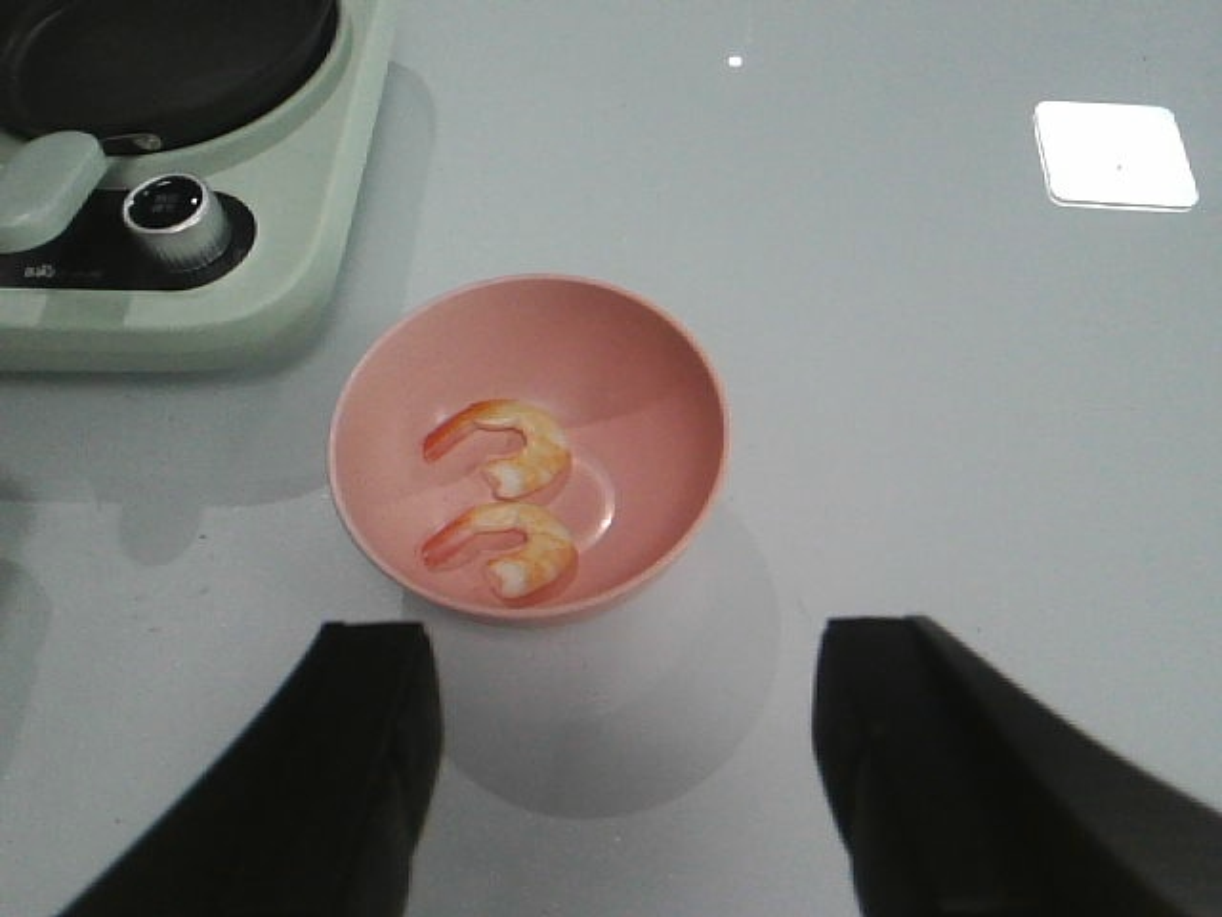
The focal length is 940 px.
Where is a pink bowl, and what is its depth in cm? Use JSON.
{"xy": [569, 344], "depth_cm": 36.7}
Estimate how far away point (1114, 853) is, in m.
0.068
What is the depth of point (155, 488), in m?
0.377
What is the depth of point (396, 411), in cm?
34.7
